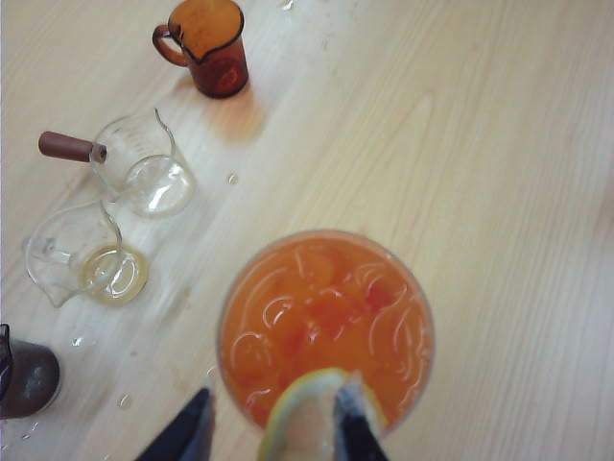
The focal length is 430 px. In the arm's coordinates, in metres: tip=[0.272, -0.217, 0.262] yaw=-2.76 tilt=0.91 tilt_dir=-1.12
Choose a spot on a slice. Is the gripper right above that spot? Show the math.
Slice: pixel (293, 423)
Going straight down, the gripper lands at: (279, 407)
Error right in the picture ≈ 0.004 m
Error up in the picture ≈ -0.004 m
Picture right, in the arm's axes = (cos(yaw), sin(yaw)) = (cos(-2.76), sin(-2.76)) = (-0.928, -0.372)
Picture up, in the arm's axes = (-sin(yaw), cos(yaw)) = (0.372, -0.928)
Move = error right × picture right + error up × picture up = 0.004 × (-0.928, -0.372) + (-0.004) × (0.372, -0.928) = (-0.005, 0.002) m
New position = tip + move = (0.272, -0.217) + (-0.005, 0.002) = (0.267, -0.215) m
Distance to move = √((-0.005)² + 0.002²) = 0.005 m
Lined up (within 0.02 m)? 0.005 < 0.02, so yes
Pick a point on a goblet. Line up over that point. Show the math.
Goblet: pixel (327, 316)
Going straight down, the gripper lands at: (279, 407)
Error right in the picture ≈ 0.010 m
Error up in the picture ≈ 0.030 m
Picture right, in the arm's axes = (cos(yaw), sin(yaw)) = (cos(-2.76), sin(-2.76)) = (-0.928, -0.372)
Picture up, in the arm's axes = (-sin(yaw), cos(yaw)) = (0.372, -0.928)
Move = error right × picture right + error up × picture up = 0.010 × (-0.928, -0.372) + 0.030 × (0.372, -0.928) = (0.002, -0.032) m
New position = tip + move = (0.272, -0.217) + (0.002, -0.032) = (0.274, -0.249) m
Distance to move = √(0.002² + (-0.032)²) = 0.032 m
Lined up to begin with (within 0.02 m)? 0.032 ≥ 0.02, so no
